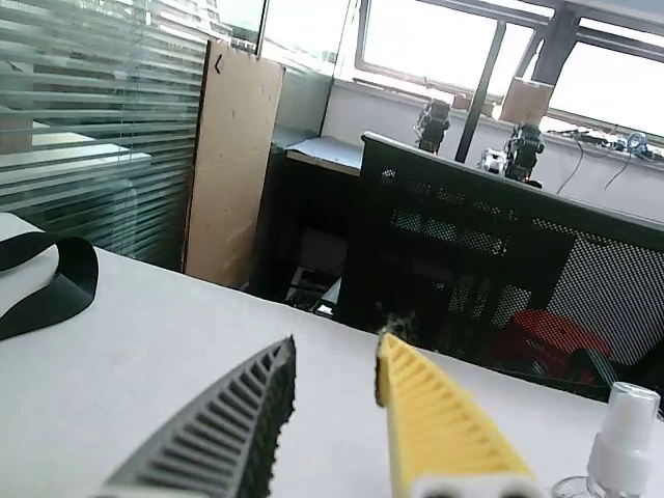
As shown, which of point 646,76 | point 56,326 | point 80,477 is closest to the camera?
point 80,477

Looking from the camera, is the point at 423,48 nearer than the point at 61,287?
No

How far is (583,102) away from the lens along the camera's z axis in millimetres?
1807

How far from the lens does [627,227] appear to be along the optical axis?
23.00 inches

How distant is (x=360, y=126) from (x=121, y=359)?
1.701 metres

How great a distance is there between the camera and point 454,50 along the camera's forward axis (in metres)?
1.828

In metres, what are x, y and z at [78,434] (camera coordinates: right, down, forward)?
(-0.149, 0.114, 0.285)

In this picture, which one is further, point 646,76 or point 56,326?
point 646,76

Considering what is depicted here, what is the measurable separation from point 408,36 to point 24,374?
185.6 centimetres

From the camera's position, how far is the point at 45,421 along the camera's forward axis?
28.8cm

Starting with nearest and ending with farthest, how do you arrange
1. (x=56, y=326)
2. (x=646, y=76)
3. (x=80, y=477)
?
(x=80, y=477)
(x=56, y=326)
(x=646, y=76)

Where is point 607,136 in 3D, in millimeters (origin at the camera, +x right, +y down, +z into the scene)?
(1086, -420, 1806)

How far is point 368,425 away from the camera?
1.171 ft

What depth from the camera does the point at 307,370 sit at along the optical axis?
391 millimetres

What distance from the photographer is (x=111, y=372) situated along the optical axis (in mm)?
336

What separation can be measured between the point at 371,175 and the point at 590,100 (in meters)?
1.579

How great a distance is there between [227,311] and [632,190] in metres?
1.905

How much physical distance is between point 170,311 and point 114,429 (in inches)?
5.31

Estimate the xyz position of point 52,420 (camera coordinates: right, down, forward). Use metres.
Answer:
(-0.168, 0.108, 0.290)

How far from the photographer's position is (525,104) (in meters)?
1.626

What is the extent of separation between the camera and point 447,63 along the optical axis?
1.848 m

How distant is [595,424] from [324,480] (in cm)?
28.7
